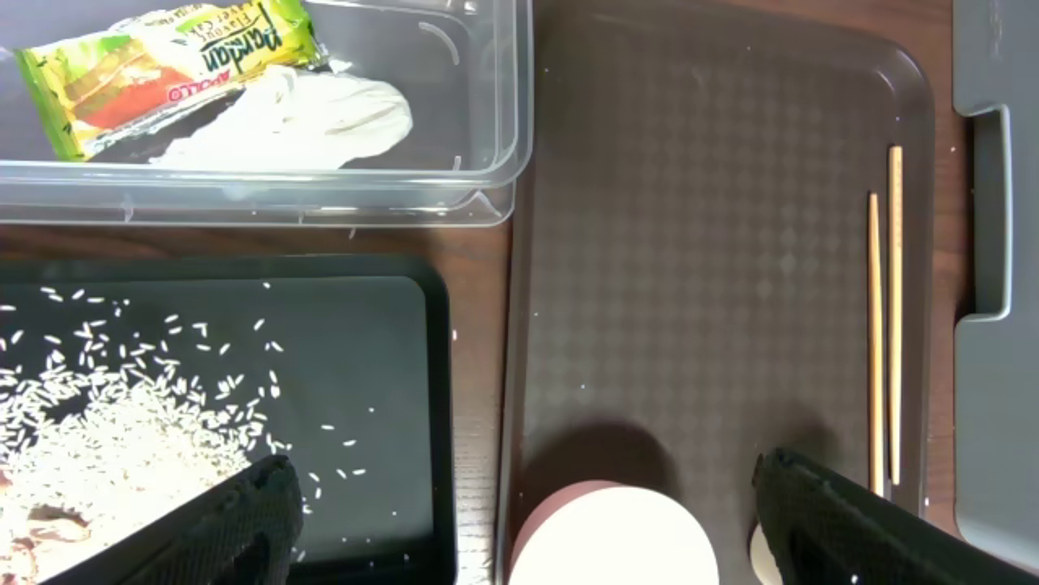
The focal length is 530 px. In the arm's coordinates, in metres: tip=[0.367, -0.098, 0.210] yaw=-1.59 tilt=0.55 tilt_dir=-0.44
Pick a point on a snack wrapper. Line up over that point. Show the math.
Snack wrapper: pixel (171, 73)
Going straight down, the gripper lands at: (431, 367)
Error right in the picture ≈ -0.133 m
Error up in the picture ≈ 0.148 m
Picture right, in the arm's axes = (cos(yaw), sin(yaw)) = (cos(-1.59), sin(-1.59)) = (-0.019, -1.000)
Picture up, in the arm's axes = (-sin(yaw), cos(yaw)) = (1.000, -0.019)
Move = error right · picture right + error up · picture up = -0.133 · (-0.019, -1.000) + 0.148 · (1.000, -0.019) = (0.151, 0.130) m
New position = tip + move = (0.367, -0.098) + (0.151, 0.130) = (0.518, 0.032) m
Distance to move = √(0.151² + 0.130²) = 0.199 m
Lined up before moving (within 0.02 m)? 0.199 ≥ 0.02, so no
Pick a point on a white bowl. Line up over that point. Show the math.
White bowl: pixel (609, 537)
Going straight down, the gripper lands at: (431, 367)
Error right in the picture ≈ 0.091 m
Error up in the picture ≈ -0.088 m
Picture right, in the arm's axes = (cos(yaw), sin(yaw)) = (cos(-1.59), sin(-1.59)) = (-0.019, -1.000)
Picture up, in the arm's axes = (-sin(yaw), cos(yaw)) = (1.000, -0.019)
Move = error right · picture right + error up · picture up = 0.091 · (-0.019, -1.000) + (-0.088) · (1.000, -0.019) = (-0.090, -0.089) m
New position = tip + move = (0.367, -0.098) + (-0.090, -0.089) = (0.277, -0.187) m
Distance to move = √((-0.090)² + (-0.089)²) = 0.127 m
Lined up before moving (within 0.02 m)? 0.127 ≥ 0.02, so no
